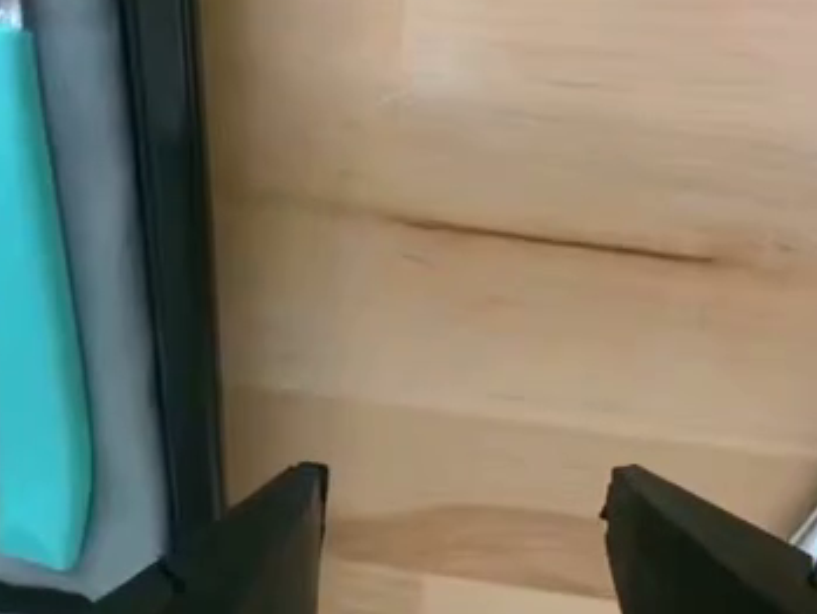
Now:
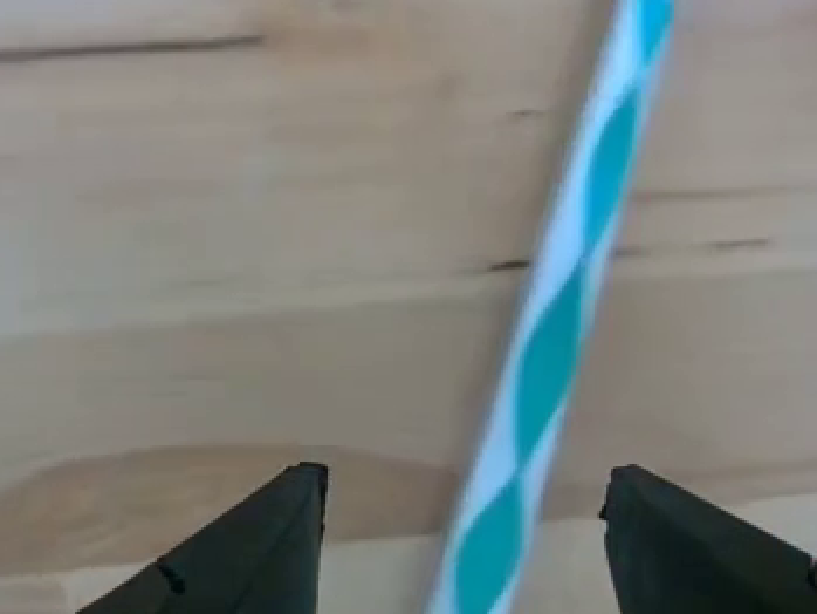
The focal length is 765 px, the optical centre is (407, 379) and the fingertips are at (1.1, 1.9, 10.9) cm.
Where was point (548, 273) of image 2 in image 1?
out of view
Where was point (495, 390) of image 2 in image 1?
[807, 526]
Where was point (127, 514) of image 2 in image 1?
[490, 548]
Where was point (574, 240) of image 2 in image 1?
out of view
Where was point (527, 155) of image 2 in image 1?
out of view
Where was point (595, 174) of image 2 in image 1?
out of view
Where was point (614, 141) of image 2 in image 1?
out of view
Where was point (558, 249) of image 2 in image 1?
out of view
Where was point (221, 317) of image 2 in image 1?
[606, 432]
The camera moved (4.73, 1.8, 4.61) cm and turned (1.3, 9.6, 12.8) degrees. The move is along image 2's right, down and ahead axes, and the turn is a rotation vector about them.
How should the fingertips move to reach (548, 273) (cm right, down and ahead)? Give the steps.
In image 1: out of view, so can't triangulate
Depth by eye ≈ 11.6 cm
Right of the camera = (x − centre x) × depth ÷ focal length = (548 − 407) × 11.6 ÷ 765 = 2.1 cm
Down from the camera = (y − centre y) × depth ÷ focal length = (273 − 379) × 11.6 ÷ 765 = -1.6 cm
Offset = (right, down, depth) − fingertips = (2.1, -1.6, 11.6) − (1.1, 1.9, 10.9) = (1.0, -3.5, 0.7) cm
Would the fingertips close on that exact spot? no
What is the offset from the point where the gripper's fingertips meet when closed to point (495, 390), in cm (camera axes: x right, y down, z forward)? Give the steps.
In image 1: (807, 526)
Lens distortion: small
Without the rotation = (807, 526) rotated by (-1.3, -9.6, -12.8) degrees = (680, 460)
Disparity in x = 680 − 495 = 185 px
Pixels from centre = 680 − 407 = 273 px
Depth = (focal length × move right − pixels from centre × move ahead) ÷ disparity = (765 × 4.73 − 273 × 4.61) ÷ 185 = (3618.45 − 1258.53) ÷ 185 = 2359.92 ÷ 185 = 12.8 cm
Right of the camera = (x − centre x) × depth ÷ focal length = (495 − 407) × 12.8 ÷ 765 = 1.5 cm
Down from the camera = (y − centre y) × depth ÷ focal length = (390 − 379) × 12.8 ÷ 765 = 0.2 cm
Offset = (right, down, depth) − fingertips = (1.5, 0.2, 12.8) − (1.1, 1.9, 10.9) = (0.4, -1.7, 1.9) cm
Would the fingertips close on that exact spot? no
